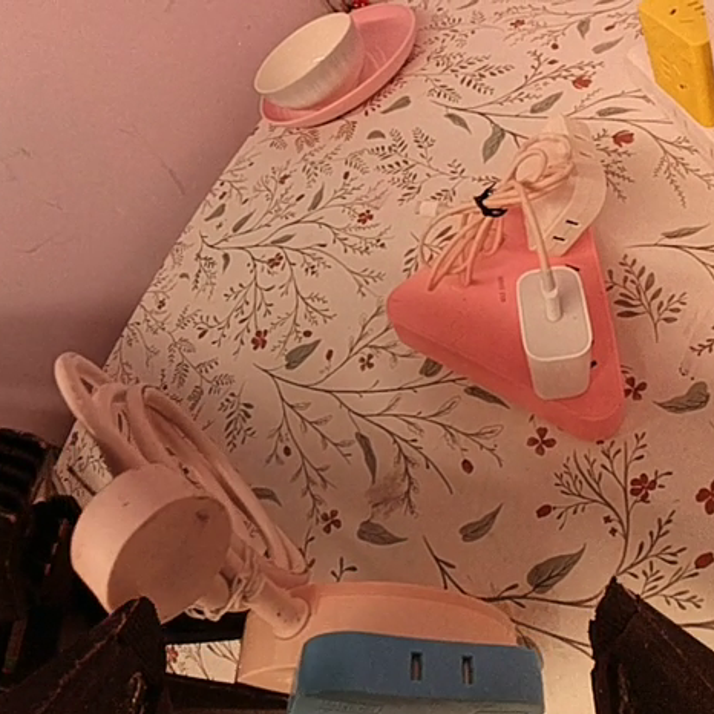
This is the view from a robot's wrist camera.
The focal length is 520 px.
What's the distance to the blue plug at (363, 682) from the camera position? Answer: About 4 in.
